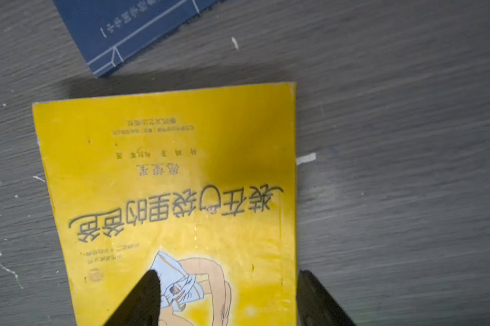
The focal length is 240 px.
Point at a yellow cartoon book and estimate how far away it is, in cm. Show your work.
Pixel: (170, 170)
Edges: (55, 221), (295, 220)
Size in pixels = √((295 - 55)² + (221 - 220)²) = 240 px
Physical size ≈ 14.3 cm
Distance = focal length · physical size / size in pixels = 240 · 14.3 / 240 = 14.3 cm
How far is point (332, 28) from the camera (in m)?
0.122
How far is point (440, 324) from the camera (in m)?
0.147
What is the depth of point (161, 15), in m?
0.124
